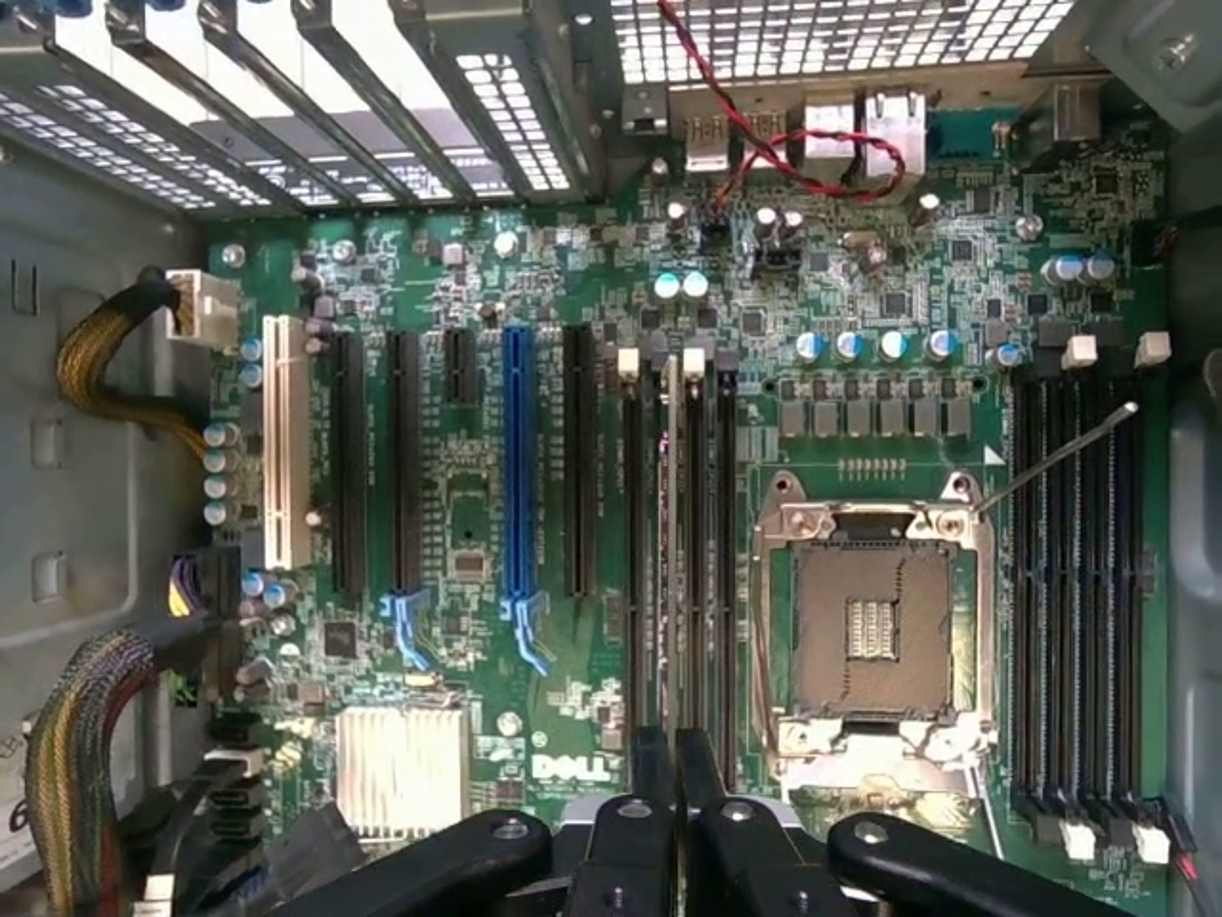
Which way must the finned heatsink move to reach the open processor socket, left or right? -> right
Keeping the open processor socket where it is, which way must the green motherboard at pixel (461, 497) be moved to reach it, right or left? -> right
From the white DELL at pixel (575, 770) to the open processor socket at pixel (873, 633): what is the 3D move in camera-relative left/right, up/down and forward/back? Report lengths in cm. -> right 9.8 / up 5.0 / back 1.3
